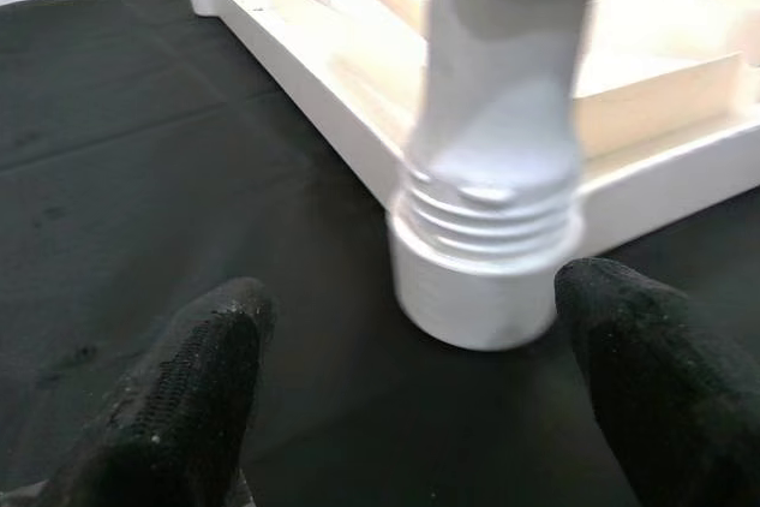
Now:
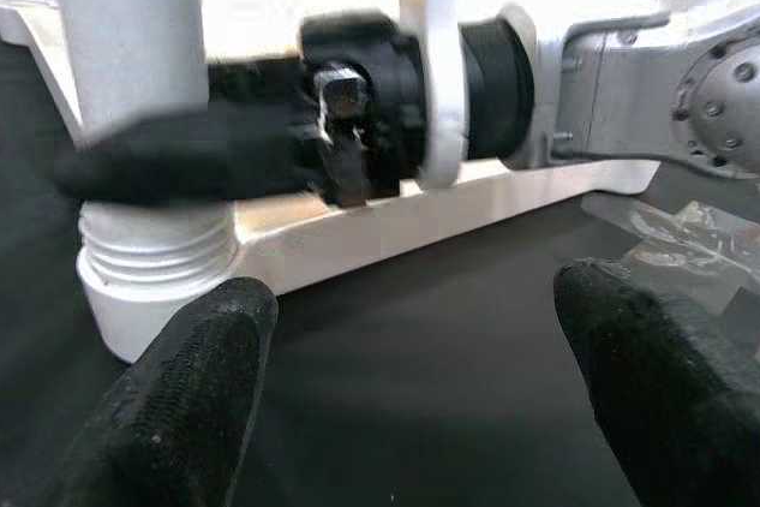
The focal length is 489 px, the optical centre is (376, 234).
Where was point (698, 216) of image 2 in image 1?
out of view
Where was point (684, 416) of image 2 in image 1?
on the gripper
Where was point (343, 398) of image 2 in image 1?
hidden
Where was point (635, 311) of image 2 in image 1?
on the gripper
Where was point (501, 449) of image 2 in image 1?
out of view
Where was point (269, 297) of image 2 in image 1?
on the gripper
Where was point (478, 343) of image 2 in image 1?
out of view
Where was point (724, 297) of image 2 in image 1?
out of view
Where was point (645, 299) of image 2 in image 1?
on the gripper
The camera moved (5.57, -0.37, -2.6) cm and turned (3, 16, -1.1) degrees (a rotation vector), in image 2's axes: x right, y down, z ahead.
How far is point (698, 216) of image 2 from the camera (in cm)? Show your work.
Same point in image 1: out of view, so can't triangulate
Estimated depth ≈ 36.3 cm
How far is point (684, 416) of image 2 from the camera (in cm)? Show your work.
Same point in image 1: it moves with the camera, so can't triangulate
Estimated depth ≈ 6.2 cm
